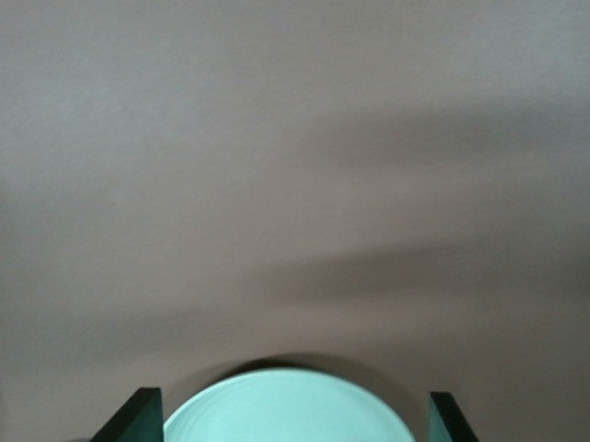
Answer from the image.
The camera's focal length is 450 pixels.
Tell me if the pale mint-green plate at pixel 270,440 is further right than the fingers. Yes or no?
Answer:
No
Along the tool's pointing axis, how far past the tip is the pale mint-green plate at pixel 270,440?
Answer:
16.2 cm
